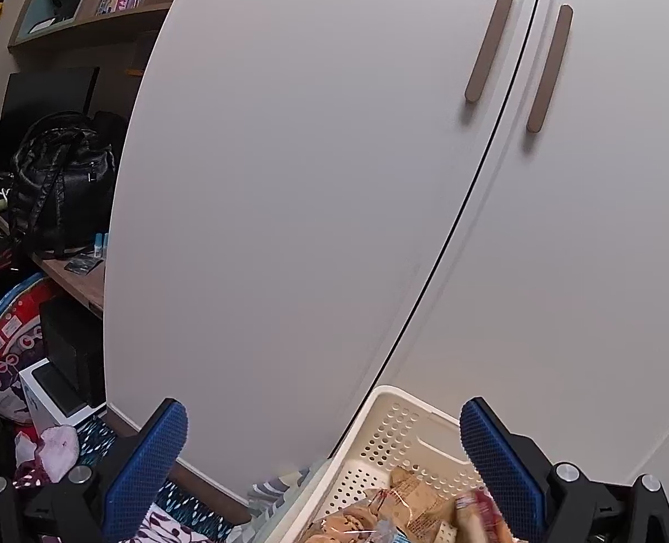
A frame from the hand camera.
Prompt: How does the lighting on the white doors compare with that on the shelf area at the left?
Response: The white doors are fairly evenly lit, while the shelf area at the left is darker.

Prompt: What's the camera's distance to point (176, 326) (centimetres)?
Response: Approximately 46.8 cm

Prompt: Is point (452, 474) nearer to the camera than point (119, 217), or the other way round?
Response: Point (452, 474)

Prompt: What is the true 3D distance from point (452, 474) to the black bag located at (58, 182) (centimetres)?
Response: Approximately 91.1 cm

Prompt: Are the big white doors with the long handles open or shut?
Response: The big white doors are shut.

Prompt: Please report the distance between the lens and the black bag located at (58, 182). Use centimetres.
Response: Approximately 57.2 cm

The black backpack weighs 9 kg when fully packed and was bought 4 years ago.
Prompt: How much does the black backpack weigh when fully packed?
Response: 9 kg

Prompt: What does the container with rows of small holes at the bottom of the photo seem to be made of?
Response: It seems to be made of plastic.

